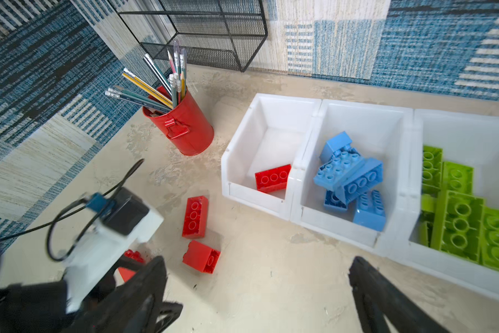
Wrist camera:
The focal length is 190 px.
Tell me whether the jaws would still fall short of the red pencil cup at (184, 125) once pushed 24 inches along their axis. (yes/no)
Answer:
no
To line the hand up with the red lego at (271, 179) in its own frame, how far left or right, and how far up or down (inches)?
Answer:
right by 1.0, down by 3.0
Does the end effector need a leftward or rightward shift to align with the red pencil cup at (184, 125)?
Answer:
left
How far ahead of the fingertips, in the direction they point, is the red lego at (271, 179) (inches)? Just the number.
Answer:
8.2
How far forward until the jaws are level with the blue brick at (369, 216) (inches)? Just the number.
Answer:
4.3
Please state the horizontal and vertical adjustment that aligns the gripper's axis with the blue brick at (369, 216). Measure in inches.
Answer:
right by 5.3, down by 2.5
